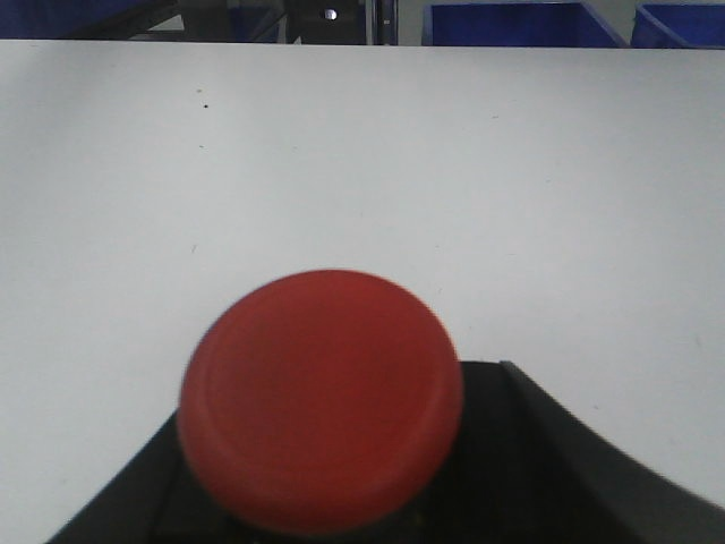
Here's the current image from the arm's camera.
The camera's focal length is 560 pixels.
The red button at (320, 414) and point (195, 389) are 2 cm apart.
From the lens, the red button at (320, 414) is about 8 cm away.
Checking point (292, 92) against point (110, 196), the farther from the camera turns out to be point (292, 92).
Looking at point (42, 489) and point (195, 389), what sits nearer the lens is point (195, 389).
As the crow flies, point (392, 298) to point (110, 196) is 16 cm.
